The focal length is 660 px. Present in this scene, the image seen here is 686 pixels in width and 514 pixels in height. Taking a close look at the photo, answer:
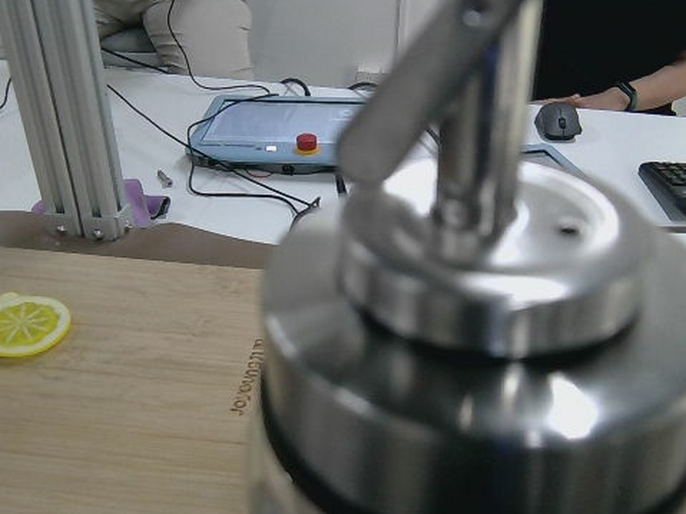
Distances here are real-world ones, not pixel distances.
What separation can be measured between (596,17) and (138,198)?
1.02 m

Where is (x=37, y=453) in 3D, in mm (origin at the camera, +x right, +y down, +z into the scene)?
(-172, 111, 385)

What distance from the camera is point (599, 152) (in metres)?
1.01

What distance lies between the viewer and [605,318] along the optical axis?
0.14 m

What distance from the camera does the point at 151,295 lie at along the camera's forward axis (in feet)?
1.66

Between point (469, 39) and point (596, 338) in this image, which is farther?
point (596, 338)

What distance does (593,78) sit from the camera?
4.551 ft

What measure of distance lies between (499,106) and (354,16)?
2.33 m

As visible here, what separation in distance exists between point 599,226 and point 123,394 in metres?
0.34

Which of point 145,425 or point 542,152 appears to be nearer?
point 145,425

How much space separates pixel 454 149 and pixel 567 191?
0.153ft

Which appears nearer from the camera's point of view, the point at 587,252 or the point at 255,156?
the point at 587,252

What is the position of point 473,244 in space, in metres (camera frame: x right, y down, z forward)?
(0.030, -0.003, 0.150)

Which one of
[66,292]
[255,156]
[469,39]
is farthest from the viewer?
[255,156]

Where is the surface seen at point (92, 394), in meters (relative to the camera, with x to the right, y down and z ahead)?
(-0.156, 0.086, 0.423)

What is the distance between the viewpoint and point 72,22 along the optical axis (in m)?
0.49

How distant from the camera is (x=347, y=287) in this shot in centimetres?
15.7

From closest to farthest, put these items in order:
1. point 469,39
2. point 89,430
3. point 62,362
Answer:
1. point 469,39
2. point 89,430
3. point 62,362

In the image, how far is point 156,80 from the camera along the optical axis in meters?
1.24

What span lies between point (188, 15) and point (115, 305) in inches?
43.29

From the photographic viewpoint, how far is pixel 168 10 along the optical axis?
1455 mm

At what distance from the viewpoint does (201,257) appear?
56.5cm

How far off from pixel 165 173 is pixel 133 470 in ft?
2.02
